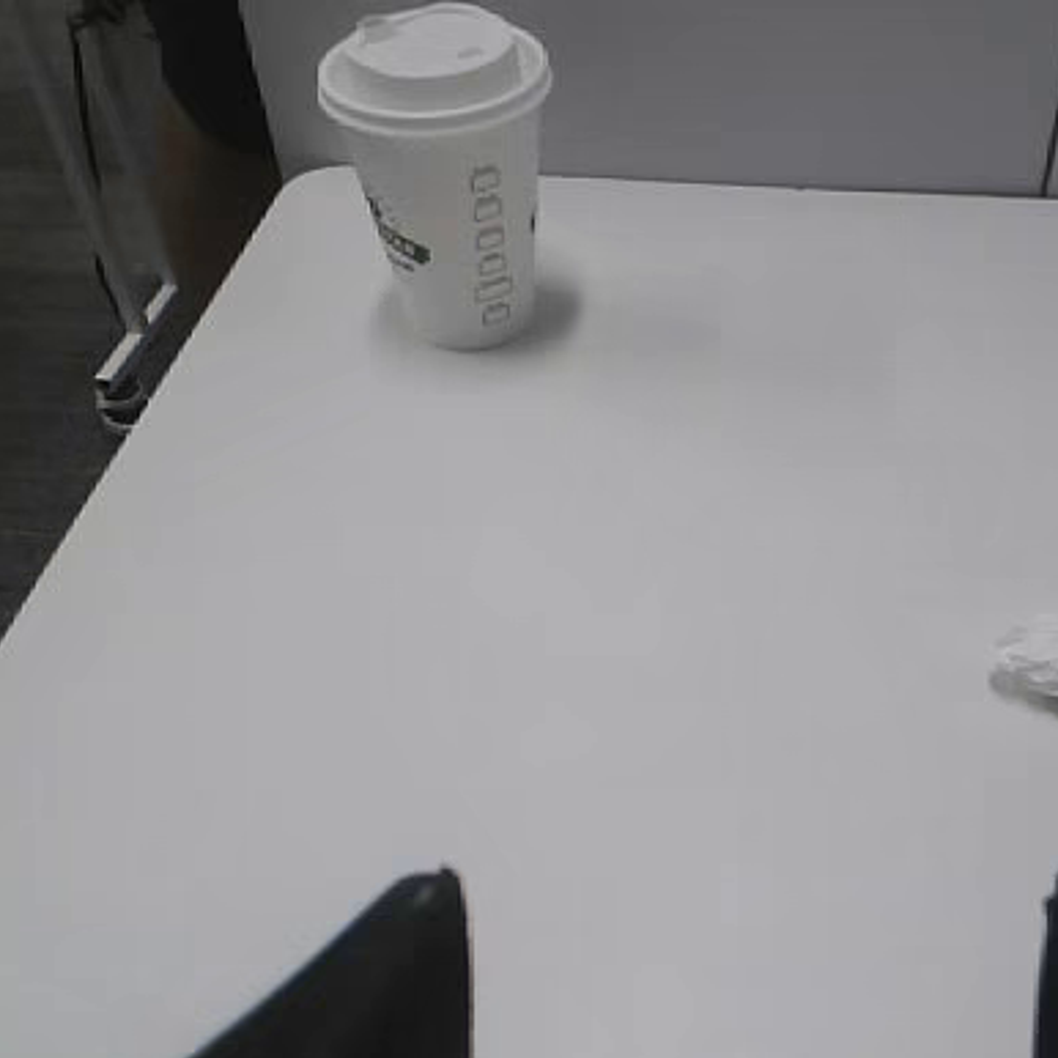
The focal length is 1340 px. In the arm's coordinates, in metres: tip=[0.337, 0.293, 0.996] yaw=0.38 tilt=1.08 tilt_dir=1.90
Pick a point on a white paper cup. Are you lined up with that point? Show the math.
White paper cup: pixel (439, 171)
Spot straight below the gripper: below the picture
Error right in the picture ≈ -0.097 m
Error up in the picture ≈ 0.406 m
Picture right, in the arm's axes = (cos(yaw), sin(yaw)) = (cos(0.38), sin(0.38)) = (0.929, 0.371)
Picture up, in the arm's axes = (-sin(yaw), cos(yaw)) = (-0.371, 0.929)
Move = error right × picture right + error up × picture up = -0.097 × (0.929, 0.371) + 0.406 × (-0.371, 0.929) = (-0.241, 0.341) m
New position = tip + move = (0.337, 0.293) + (-0.241, 0.341) = (0.096, 0.634) m
Distance to move = √((-0.241)² + 0.341²) = 0.418 m
Lined up (within 0.02 m)? 0.418 ≥ 0.02, so no
